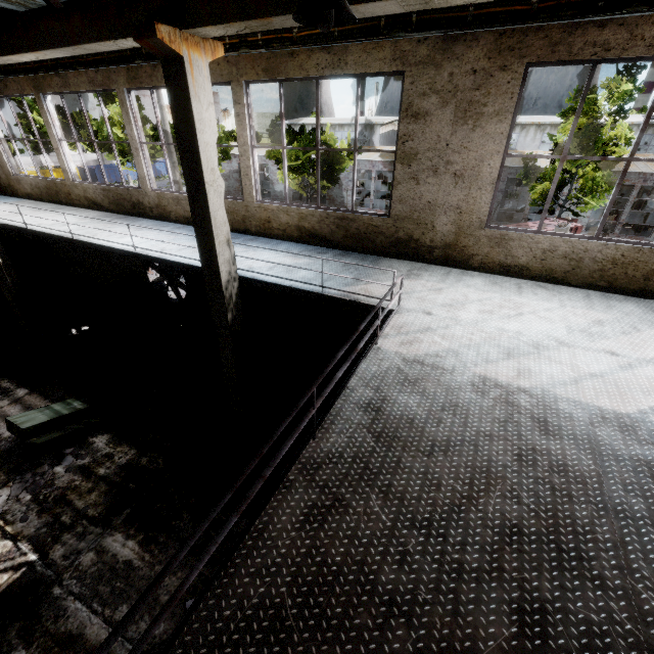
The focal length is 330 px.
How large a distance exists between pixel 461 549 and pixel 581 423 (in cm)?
207

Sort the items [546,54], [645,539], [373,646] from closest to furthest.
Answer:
[373,646]
[645,539]
[546,54]

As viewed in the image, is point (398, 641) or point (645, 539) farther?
point (645, 539)

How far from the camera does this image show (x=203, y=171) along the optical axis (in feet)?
17.5

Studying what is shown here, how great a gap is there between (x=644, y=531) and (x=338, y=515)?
232cm

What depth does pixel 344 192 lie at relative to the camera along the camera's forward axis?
2945cm

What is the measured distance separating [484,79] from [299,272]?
4692 mm

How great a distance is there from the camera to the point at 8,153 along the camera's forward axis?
13203mm

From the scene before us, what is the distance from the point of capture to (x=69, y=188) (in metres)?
12.1

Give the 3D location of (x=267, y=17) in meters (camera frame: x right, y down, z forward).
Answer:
(-0.71, -3.69, 3.90)

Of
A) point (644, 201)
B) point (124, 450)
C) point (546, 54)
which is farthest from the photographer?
point (644, 201)

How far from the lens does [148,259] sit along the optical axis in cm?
809

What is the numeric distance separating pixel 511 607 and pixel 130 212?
1336 cm

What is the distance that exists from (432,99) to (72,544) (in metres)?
10.6

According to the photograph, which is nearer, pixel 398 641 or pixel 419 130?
pixel 398 641

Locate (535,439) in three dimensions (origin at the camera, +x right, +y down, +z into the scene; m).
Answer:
(2.06, 1.11, 3.22)

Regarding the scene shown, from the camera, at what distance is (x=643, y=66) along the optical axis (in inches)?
601

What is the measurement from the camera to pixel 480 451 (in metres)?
3.10

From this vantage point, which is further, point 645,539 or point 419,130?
point 419,130

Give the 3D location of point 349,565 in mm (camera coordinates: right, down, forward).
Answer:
(160, 1662, 2277)

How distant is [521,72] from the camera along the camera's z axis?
5.34 metres

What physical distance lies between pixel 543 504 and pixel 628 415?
70.0 inches

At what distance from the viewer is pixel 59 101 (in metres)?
70.4
